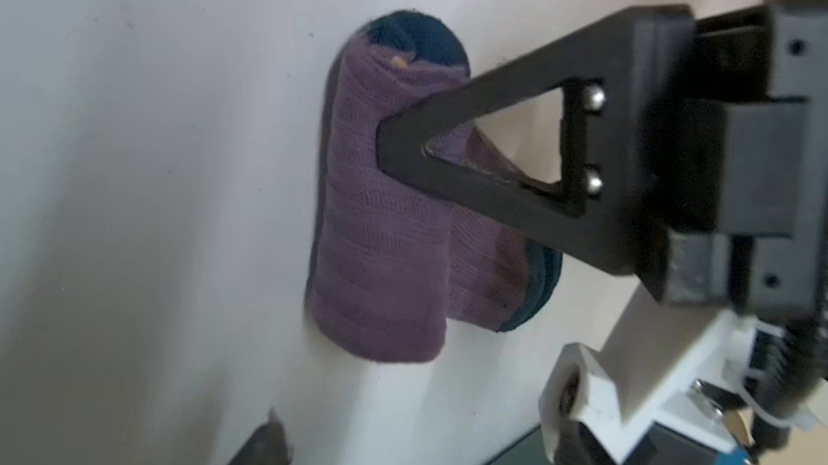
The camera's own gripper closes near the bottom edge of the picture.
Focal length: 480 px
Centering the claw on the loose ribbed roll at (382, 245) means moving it 11 millimetres to the left and 1 millimetre up.
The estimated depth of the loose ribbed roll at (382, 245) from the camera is 153 millimetres.
